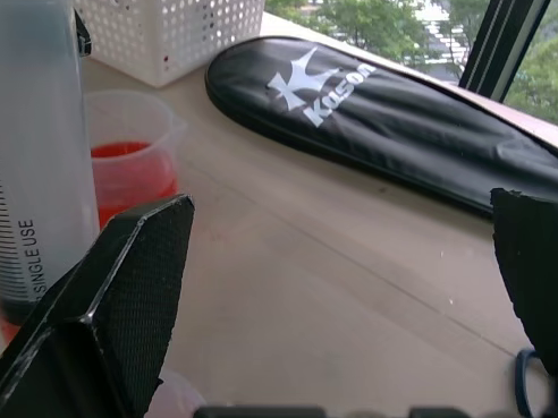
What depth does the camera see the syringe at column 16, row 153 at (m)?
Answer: 0.143
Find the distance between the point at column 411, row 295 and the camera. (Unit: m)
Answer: 0.332
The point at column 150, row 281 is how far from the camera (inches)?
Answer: 3.1
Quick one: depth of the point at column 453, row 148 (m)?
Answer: 0.428
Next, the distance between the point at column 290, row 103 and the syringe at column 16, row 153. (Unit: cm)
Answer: 34.5
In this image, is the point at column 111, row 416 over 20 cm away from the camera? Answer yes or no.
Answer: no
